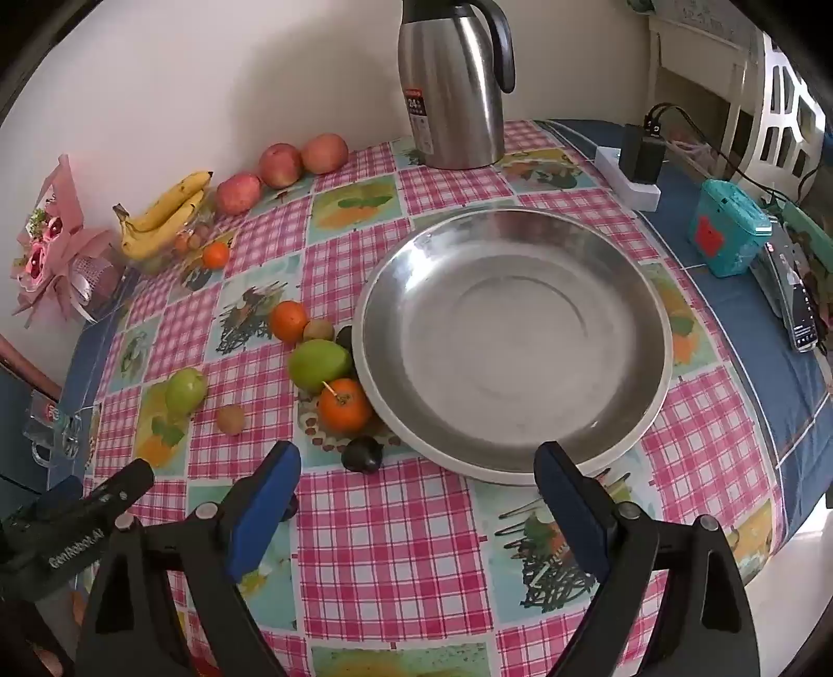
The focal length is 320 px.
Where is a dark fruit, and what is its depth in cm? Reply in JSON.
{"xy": [363, 452], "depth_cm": 19.2}
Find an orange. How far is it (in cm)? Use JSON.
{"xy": [287, 318], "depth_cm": 24.6}
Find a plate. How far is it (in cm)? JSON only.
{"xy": [504, 332], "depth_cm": 23.5}
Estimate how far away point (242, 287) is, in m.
0.33
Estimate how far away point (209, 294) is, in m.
0.34
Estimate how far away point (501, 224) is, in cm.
26.2
